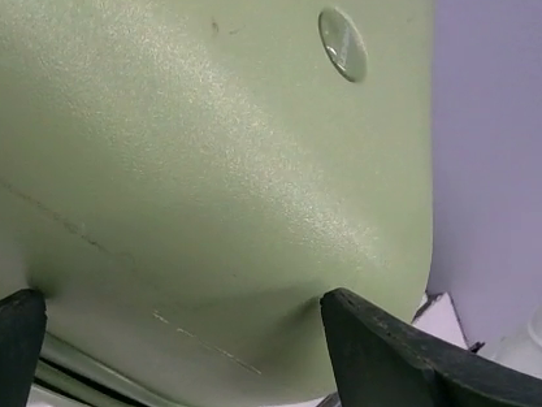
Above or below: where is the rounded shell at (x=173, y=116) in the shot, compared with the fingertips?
Above
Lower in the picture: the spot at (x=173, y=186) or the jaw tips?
The jaw tips
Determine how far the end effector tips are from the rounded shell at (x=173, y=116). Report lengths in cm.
Around 5.3 centimetres
